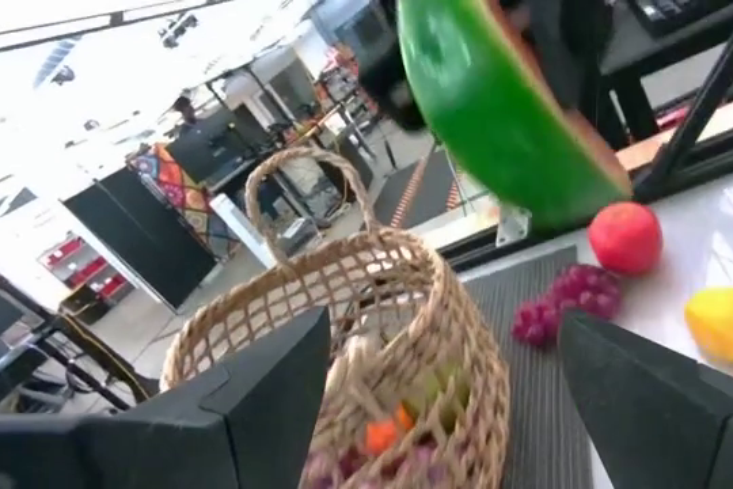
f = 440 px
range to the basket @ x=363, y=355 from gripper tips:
16.5 centimetres
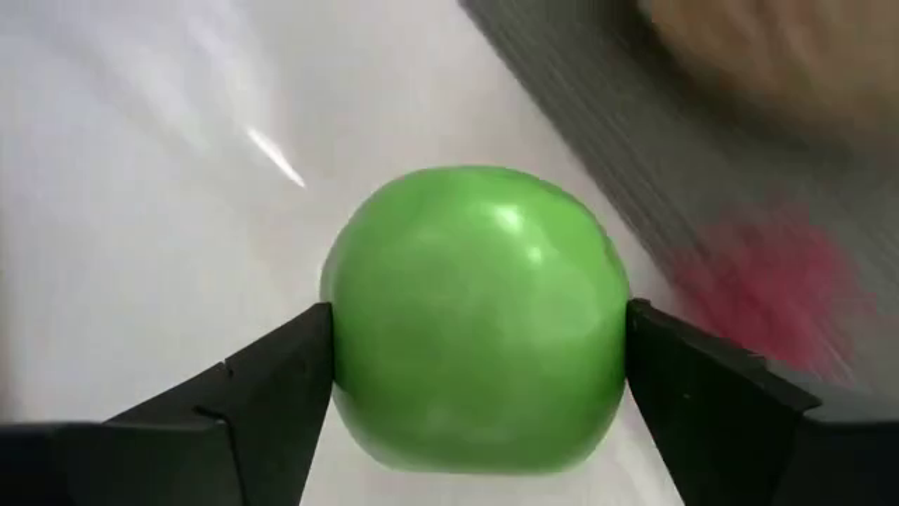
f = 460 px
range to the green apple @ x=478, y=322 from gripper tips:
2.2 centimetres
